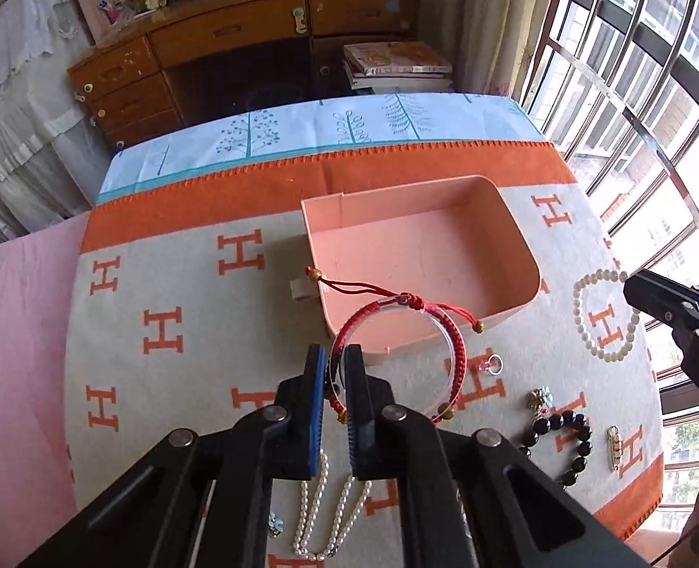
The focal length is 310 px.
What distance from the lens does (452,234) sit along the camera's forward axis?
0.929ft

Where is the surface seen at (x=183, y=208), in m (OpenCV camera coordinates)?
(-0.183, -0.082, 0.300)

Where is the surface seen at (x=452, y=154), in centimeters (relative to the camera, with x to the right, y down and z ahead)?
(12.4, -15.2, 33.1)

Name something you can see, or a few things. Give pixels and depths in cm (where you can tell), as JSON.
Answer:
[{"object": "pearl necklace", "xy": [328, 510]}, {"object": "ring", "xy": [491, 365]}, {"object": "pearl bracelet", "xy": [603, 315]}, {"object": "red cord bracelet", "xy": [453, 350]}, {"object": "empty pink box", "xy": [418, 255], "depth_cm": 27.4}, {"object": "H-patterned blanket", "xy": [168, 325], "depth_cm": 24.8}]

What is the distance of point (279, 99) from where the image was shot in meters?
1.001

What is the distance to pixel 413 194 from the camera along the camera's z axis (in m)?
0.262

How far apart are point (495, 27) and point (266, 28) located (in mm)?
647

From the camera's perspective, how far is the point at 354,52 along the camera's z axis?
2.078 ft

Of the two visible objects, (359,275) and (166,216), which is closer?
(359,275)

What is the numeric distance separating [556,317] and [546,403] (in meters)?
0.087

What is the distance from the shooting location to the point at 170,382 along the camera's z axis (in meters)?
0.226

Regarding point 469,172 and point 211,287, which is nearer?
point 211,287

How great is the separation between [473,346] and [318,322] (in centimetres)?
13.2

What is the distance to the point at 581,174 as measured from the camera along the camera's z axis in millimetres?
1214

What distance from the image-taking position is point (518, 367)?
0.233 meters

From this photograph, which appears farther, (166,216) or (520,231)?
(166,216)

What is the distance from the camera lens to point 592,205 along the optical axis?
30.9 cm

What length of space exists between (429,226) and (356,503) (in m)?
0.251
